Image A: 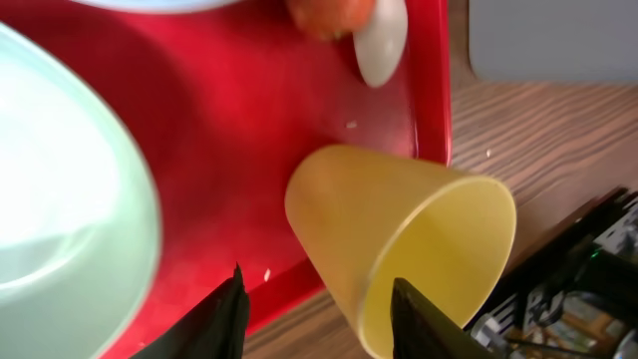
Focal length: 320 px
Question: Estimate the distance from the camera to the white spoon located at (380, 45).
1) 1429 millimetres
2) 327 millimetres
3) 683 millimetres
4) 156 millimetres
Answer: 4

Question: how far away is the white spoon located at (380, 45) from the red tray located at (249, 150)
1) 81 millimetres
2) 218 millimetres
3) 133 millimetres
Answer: 1

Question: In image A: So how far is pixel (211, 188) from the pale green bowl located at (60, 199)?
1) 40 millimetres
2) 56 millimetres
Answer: 2

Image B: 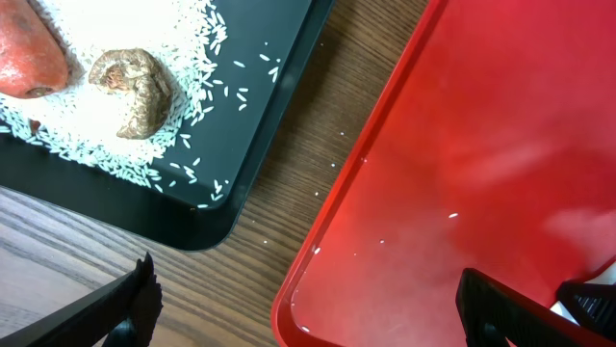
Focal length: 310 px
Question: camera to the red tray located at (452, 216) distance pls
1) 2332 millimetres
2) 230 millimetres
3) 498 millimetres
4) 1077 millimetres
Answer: 2

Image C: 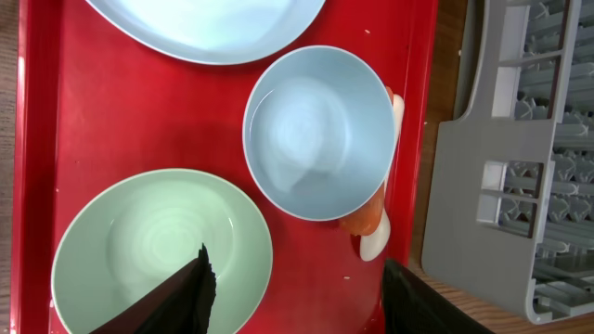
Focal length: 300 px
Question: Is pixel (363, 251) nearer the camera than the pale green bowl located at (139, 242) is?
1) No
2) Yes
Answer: 1

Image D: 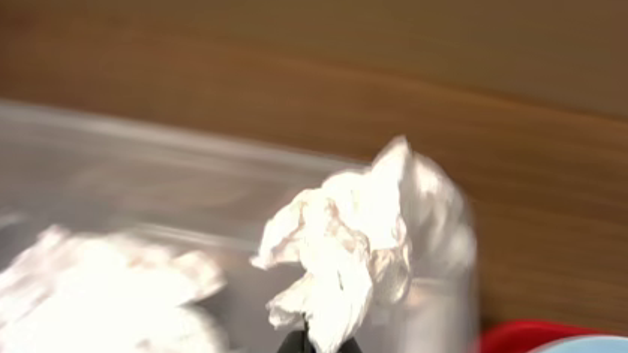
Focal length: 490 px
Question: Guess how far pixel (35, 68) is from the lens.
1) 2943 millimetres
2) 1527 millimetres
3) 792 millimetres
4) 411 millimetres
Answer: 4

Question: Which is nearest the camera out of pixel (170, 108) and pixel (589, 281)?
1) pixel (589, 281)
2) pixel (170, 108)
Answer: 1

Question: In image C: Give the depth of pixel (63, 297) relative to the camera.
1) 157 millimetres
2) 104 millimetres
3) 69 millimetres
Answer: 1

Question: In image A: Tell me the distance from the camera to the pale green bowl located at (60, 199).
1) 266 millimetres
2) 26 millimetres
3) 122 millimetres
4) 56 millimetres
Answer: 3

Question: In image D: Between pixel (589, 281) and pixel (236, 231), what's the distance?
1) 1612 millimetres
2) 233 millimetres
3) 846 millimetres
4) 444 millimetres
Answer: 2

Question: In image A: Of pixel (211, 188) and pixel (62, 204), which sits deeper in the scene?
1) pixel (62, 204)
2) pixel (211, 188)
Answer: 2

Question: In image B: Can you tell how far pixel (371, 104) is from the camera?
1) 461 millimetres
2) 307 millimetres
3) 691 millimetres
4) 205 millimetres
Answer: 4

